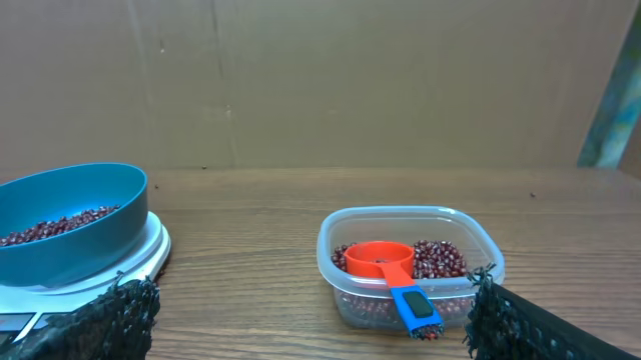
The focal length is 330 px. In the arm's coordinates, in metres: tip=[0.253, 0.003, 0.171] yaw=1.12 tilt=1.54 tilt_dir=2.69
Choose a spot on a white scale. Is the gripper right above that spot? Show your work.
White scale: pixel (30, 304)
Where the gripper would land: below the image
Gap right in the image ~ -0.273 m
Gap up in the image ~ 0.148 m
Image right, in the arm's axes = (cos(yaw), sin(yaw)) = (cos(1.12), sin(1.12)) = (0.436, 0.900)
Image up, in the arm's axes = (-sin(yaw), cos(yaw)) = (-0.900, 0.436)
Move = gap right * image right + gap up * image up = -0.273 * (0.436, 0.900) + 0.148 * (-0.900, 0.436) = (-0.252, -0.181) m
Goal = tip + move = (0.253, 0.003) + (-0.252, -0.181) = (0.001, -0.178) m
Distance to move = sqrt((-0.252)**2 + (-0.181)**2) = 0.310 m
Lined up (within 0.02 m)? 0.310 >= 0.02, so no
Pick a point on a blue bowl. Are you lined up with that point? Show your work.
Blue bowl: pixel (52, 261)
Where the gripper would land: below the image
Gap right in the image ~ -0.225 m
Gap up in the image ~ 0.142 m
Image right, in the arm's axes = (cos(yaw), sin(yaw)) = (cos(1.12), sin(1.12)) = (0.436, 0.900)
Image up, in the arm's axes = (-sin(yaw), cos(yaw)) = (-0.900, 0.436)
Move = gap right * image right + gap up * image up = -0.225 * (0.436, 0.900) + 0.142 * (-0.900, 0.436) = (-0.226, -0.141) m
Goal = tip + move = (0.253, 0.003) + (-0.226, -0.141) = (0.027, -0.138) m
Distance to move = sqrt((-0.226)**2 + (-0.141)**2) = 0.266 m
Lined up (within 0.02 m)? 0.266 >= 0.02, so no
